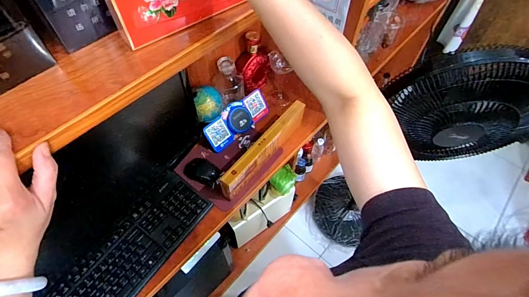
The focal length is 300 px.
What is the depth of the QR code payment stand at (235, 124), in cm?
89.5
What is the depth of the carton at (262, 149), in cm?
79.7
